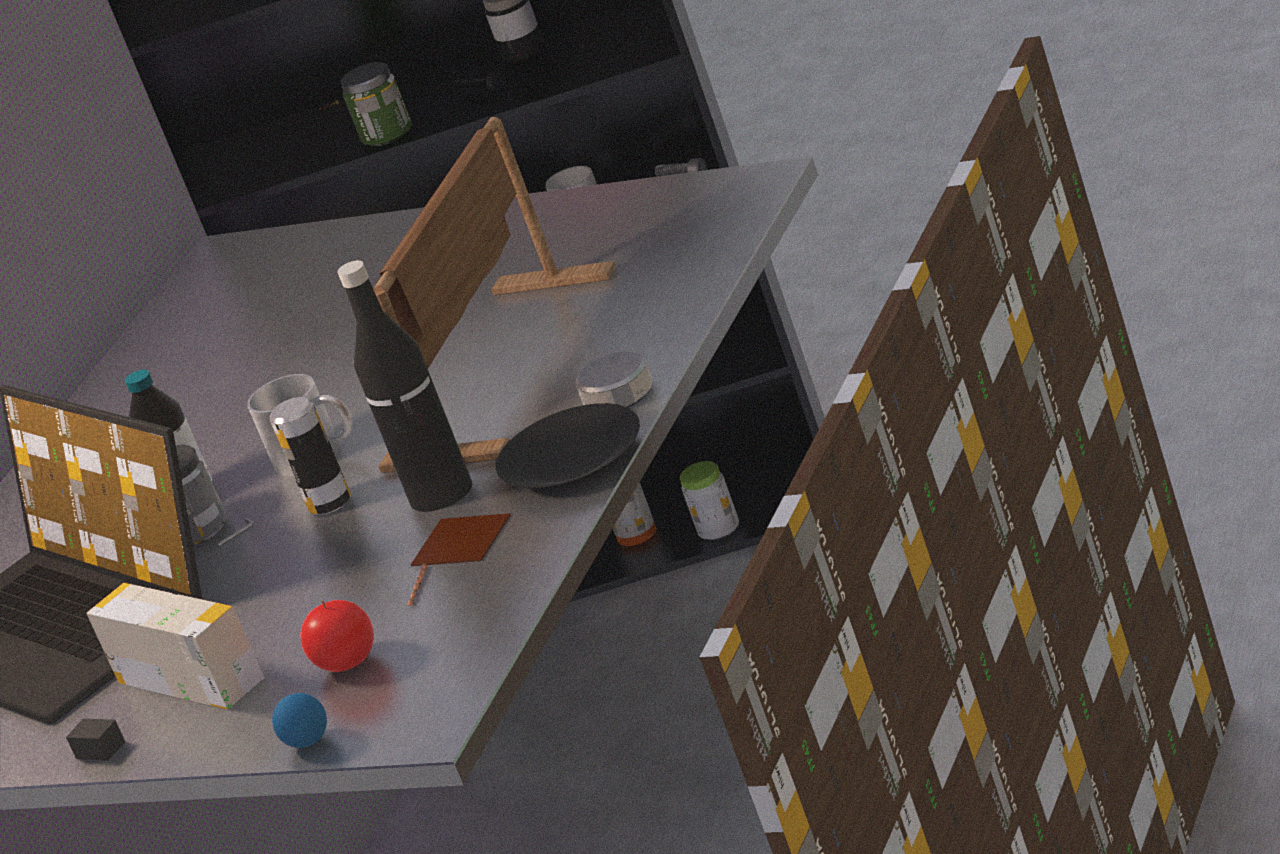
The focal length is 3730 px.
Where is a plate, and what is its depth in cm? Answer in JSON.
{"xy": [567, 445], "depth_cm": 424.7}
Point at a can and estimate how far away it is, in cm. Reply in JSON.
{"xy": [310, 456], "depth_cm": 425.5}
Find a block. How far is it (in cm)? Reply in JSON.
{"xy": [95, 739], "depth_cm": 396.2}
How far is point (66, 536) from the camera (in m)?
4.354
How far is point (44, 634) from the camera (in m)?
4.236
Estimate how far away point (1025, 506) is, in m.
4.331
